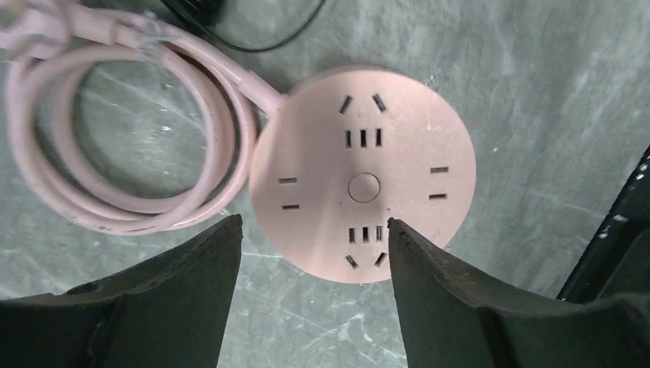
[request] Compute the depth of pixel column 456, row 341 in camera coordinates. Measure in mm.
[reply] 72 millimeters
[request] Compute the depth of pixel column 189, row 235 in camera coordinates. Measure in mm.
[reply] 195 millimeters
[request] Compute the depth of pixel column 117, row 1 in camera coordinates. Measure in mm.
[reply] 153 millimeters
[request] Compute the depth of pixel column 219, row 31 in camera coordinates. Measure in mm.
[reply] 159 millimeters
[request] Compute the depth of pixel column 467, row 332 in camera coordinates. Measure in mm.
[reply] 67 millimeters
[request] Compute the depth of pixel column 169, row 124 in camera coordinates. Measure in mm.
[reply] 173 millimeters
